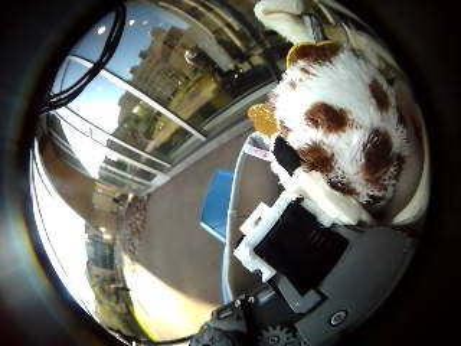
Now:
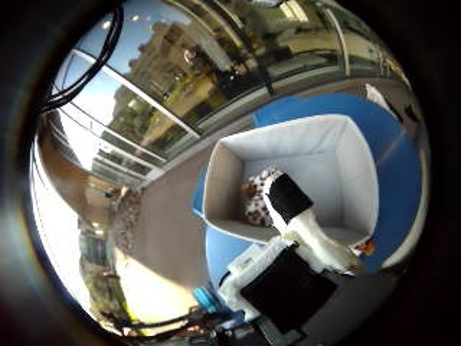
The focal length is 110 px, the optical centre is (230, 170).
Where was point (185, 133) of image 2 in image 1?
[189, 136]
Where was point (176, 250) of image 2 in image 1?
[184, 261]
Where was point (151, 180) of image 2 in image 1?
[157, 186]
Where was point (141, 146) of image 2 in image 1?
[146, 152]
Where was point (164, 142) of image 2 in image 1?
[169, 146]
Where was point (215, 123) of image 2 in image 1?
[220, 124]
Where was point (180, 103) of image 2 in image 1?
[185, 105]
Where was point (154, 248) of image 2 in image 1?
[161, 257]
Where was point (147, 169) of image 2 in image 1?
[152, 175]
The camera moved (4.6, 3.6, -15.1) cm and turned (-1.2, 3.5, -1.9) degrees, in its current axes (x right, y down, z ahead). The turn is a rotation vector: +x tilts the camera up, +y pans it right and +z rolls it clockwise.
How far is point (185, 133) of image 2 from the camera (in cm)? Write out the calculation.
Match in image 1: (189, 136)
Lens distortion: small
Corrected for the turn = (189, 136) rotated by (1.2, -3.5, 1.9) degrees = (182, 131)
Shift in x = 182 − 185 = -3 px, too small to triangulate
Depth by eye ≈ 176.4 cm
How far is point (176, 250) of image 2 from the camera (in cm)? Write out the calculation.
Match in image 1: (184, 261)
Lens distortion: too large to triangulate
Depth by eye ≈ 139.8 cm
